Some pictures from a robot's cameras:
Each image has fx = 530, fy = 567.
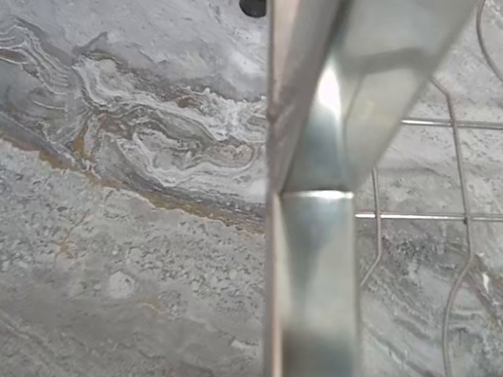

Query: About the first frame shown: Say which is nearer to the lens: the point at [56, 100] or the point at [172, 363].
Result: The point at [172, 363] is closer to the camera.
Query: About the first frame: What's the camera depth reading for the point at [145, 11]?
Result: The depth is 26.6cm.
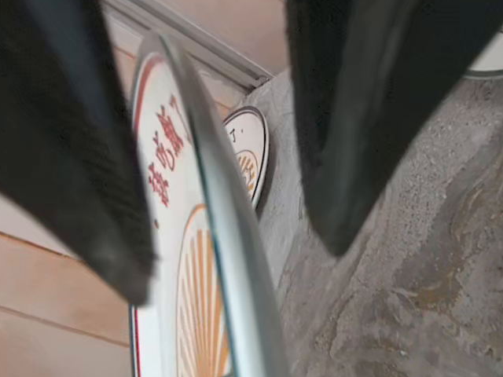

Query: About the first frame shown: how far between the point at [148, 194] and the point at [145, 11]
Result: Around 9.2cm.
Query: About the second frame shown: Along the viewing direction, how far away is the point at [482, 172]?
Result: I'd say 29.4cm.
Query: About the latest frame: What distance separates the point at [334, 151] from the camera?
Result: About 7.0cm.
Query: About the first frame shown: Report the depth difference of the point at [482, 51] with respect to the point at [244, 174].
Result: About 3.8cm further away.
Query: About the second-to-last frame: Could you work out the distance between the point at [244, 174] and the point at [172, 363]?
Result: I get 8.1cm.
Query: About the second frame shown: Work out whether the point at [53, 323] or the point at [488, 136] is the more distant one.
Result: It's the point at [53, 323].
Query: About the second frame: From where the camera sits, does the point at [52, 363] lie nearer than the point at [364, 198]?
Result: No.
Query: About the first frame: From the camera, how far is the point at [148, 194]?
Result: It's roughly 23.2cm from the lens.
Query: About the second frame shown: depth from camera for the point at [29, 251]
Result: About 57.5cm from the camera.
